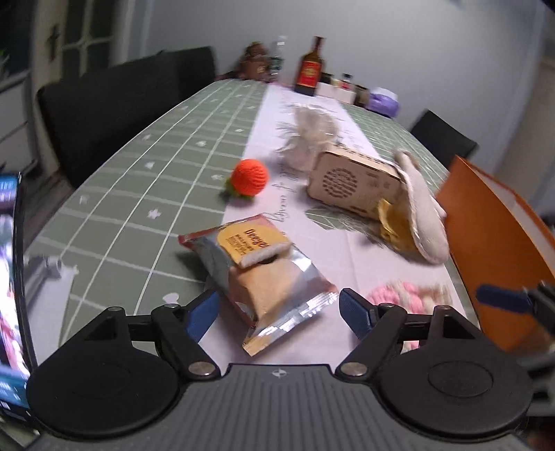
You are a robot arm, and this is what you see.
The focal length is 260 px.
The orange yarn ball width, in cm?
A grasp on the orange yarn ball requires a jaw opening of about 4.0 cm.
